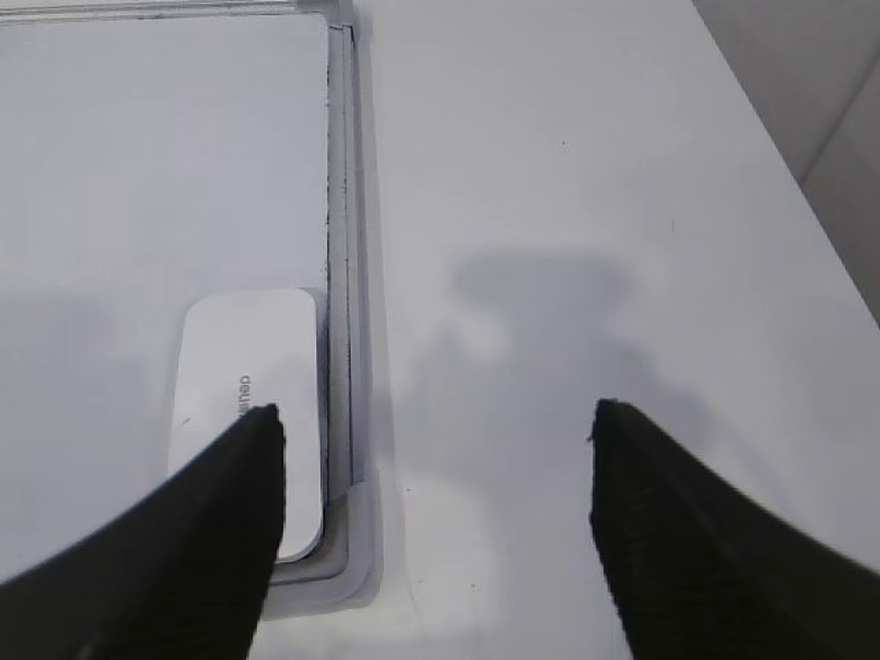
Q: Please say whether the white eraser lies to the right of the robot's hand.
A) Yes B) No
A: B) No
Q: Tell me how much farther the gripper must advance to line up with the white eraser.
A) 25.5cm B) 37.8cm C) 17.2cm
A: C) 17.2cm
